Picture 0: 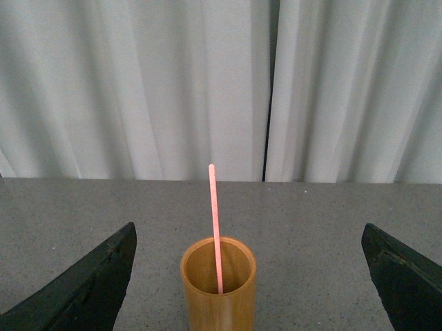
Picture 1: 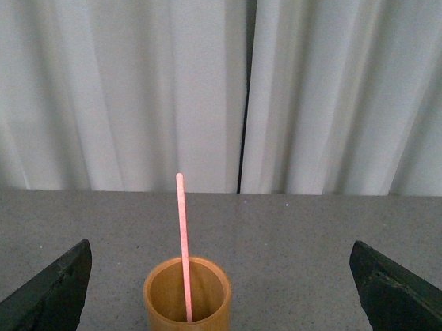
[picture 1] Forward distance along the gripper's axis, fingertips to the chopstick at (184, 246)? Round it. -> about 6 in
